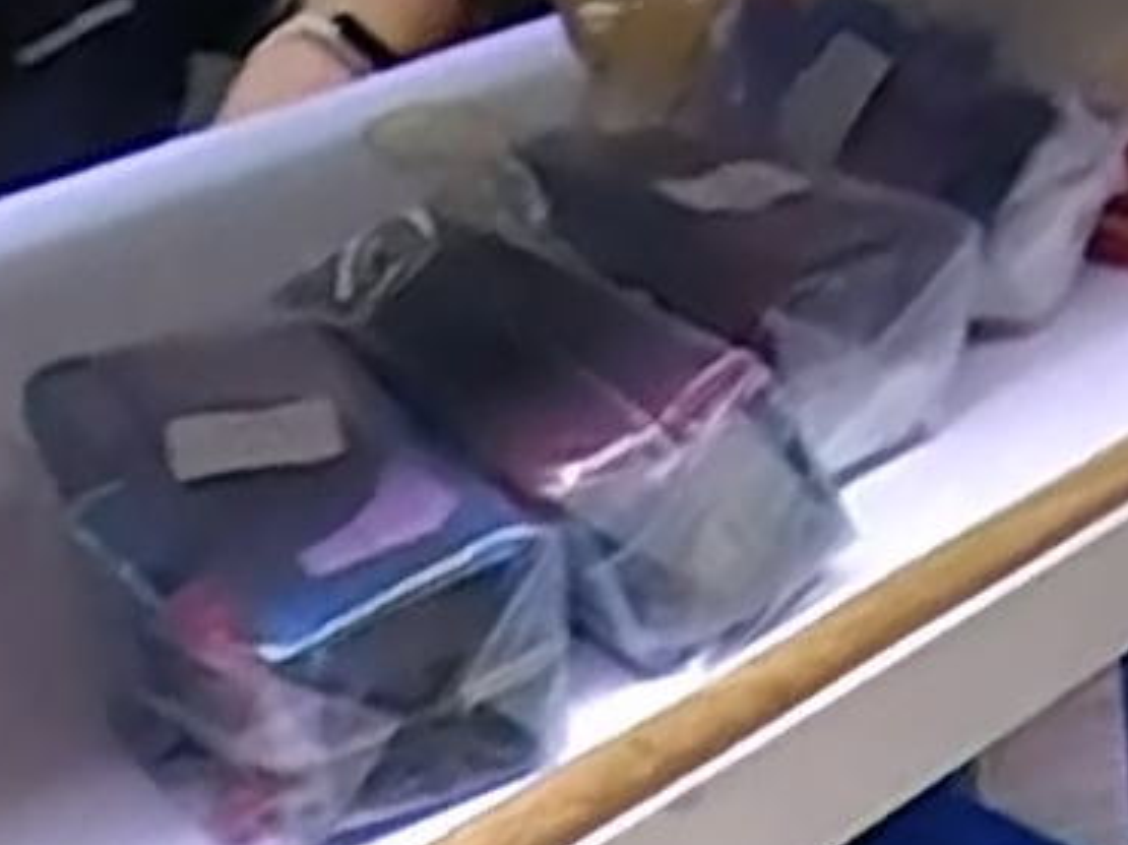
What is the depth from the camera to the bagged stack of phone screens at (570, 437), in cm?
47.0
